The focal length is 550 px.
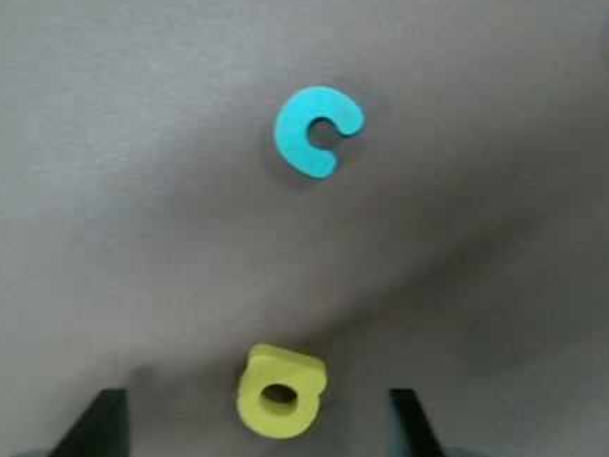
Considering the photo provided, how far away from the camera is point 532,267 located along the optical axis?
17.0cm

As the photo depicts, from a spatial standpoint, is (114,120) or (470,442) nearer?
(114,120)

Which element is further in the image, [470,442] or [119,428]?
[470,442]

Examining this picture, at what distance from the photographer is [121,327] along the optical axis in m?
0.17

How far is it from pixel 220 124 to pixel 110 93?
0.107 ft

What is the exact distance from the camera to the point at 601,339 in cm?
17.5

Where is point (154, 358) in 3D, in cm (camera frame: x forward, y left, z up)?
(16.8, 4.6, -4.0)

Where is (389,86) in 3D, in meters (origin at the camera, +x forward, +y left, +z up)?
(0.158, -0.025, 0.041)

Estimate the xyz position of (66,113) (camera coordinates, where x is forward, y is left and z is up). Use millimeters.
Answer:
(154, 68, 33)

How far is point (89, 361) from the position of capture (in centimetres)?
16.7

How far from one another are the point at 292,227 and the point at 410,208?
0.118 feet

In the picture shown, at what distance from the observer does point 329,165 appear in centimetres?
15.3

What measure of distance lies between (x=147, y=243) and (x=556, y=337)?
130 millimetres

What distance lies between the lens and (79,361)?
16.7 cm

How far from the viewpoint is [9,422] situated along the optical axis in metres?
0.17

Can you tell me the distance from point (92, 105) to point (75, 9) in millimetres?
27

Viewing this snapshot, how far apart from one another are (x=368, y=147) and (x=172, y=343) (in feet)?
0.28

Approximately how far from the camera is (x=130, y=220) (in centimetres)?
16.0

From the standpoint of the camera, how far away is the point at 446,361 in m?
0.17

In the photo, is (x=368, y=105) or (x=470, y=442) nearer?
(x=368, y=105)

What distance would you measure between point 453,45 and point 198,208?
8.8cm
